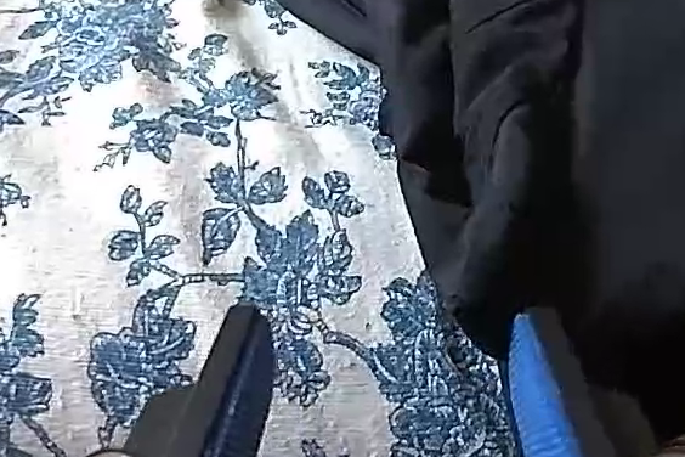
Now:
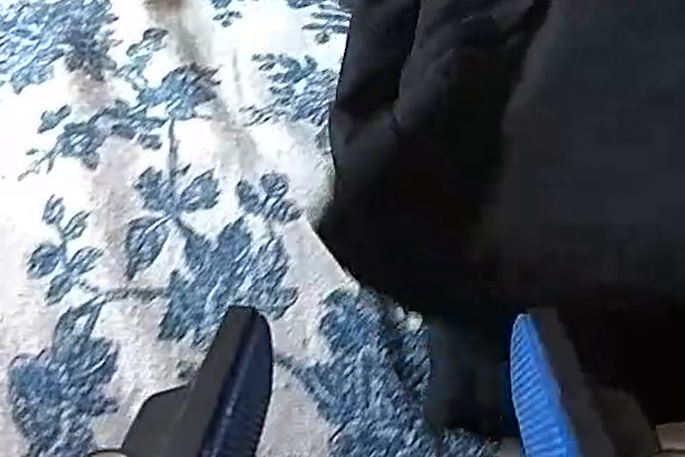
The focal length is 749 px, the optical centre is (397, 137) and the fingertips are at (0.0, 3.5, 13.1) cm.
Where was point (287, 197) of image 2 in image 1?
[349, 193]
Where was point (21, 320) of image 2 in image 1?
[101, 300]
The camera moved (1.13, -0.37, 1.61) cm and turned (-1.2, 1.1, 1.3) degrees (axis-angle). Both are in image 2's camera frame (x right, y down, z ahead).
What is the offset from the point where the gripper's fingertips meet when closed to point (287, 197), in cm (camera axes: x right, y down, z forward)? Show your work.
In image 1: (349, 193)
Lens distortion: small
Without the rotation = (349, 193) rotated by (1.2, -1.1, -1.3) degrees = (336, 179)
Shift in x = 336 - 287 = 49 px
Pixels from centre = 336 - 397 = -61 px
Depth = (focal length · move right - pixels from centre · move ahead) / shift = (749 · 1.13 - (-61) · 1.61) / 49 = (846.37 - (-98.21)) / 49 = 944.58 / 49 = 19.3 cm
Right of the camera = (x - centre x) · depth / focal length = (287 - 397) · 19.3 / 749 = -2.8 cm
Down from the camera = (y - centre y) · depth / focal length = (197 - 137) · 19.3 / 749 = 1.5 cm
From the fingertips = (right, down, depth) - fingertips = (-2.8, 1.5, 19.3) - (0.0, 3.5, 13.1) = (-2.8, -2.0, 6.2) cm
Is that point where the fingertips would close? no
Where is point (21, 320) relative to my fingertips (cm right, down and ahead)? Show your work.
In image 1: (101, 300)
Lens distortion: too large to triangulate
Estimated depth ≈ 14.7 cm
Right of the camera ≈ -8.3 cm
Down from the camera ≈ 4.0 cm
From the fingertips = (right, down, depth) - fingertips = (-8.3, 4.0, 14.7) - (0.0, 3.5, 13.1) = (-8.3, 0.5, 1.6) cm
Is that point where the fingertips would close? no
